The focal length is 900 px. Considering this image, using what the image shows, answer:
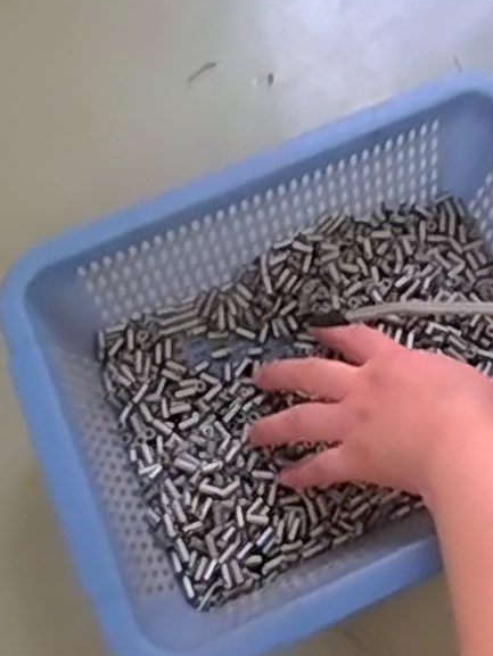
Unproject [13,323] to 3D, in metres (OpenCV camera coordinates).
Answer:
(-0.116, -0.003, 0.451)

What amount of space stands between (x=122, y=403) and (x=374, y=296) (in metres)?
0.16

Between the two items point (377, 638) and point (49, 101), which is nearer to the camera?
point (377, 638)

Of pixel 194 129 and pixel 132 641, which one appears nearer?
pixel 132 641

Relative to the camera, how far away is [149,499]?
494 mm

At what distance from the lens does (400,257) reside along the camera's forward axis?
0.53m

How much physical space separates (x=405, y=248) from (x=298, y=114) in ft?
0.45

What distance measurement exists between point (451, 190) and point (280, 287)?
125mm

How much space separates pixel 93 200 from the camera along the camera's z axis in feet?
1.99

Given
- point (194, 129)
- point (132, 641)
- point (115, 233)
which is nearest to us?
point (132, 641)

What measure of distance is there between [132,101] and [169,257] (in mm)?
167

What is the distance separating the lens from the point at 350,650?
0.49 m

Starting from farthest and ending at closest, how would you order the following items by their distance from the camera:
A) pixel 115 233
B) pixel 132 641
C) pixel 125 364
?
pixel 125 364 → pixel 115 233 → pixel 132 641

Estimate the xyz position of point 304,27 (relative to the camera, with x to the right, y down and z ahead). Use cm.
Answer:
(4.0, -20.8, 60.8)

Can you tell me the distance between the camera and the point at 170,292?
1.736 feet

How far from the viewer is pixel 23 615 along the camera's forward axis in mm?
511

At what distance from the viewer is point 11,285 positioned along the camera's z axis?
45.6 centimetres

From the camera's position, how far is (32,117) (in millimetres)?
623

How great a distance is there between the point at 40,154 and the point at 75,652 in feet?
1.05

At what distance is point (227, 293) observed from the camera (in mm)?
541

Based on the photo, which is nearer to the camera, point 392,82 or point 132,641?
point 132,641

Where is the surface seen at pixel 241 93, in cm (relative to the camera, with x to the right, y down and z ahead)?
(-0.3, -16.2, 61.1)

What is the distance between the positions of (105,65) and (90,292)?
0.21 m
